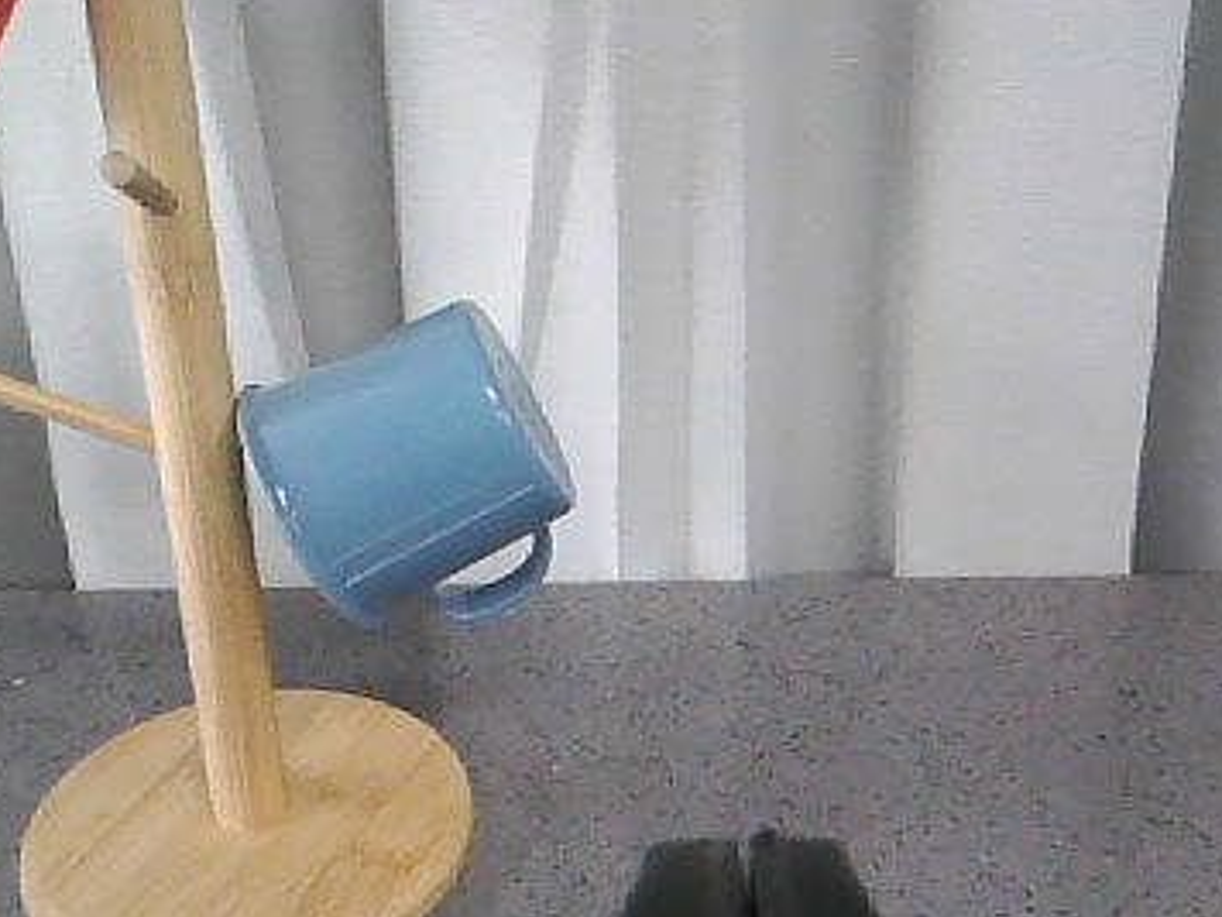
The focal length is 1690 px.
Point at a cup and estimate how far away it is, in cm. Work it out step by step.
Position in the image: (410, 458)
Edge pixels: (288, 535), (549, 429)
Size in the image = √((549 - 288)² + (535 - 429)²) = 282 px
True size ≈ 7.5 cm
Distance from the camera = focal length · true size / size in the image = 1690 · 7.5 / 282 = 44.9 cm
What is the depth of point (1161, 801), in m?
0.554
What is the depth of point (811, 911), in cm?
10.0
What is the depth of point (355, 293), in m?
0.633
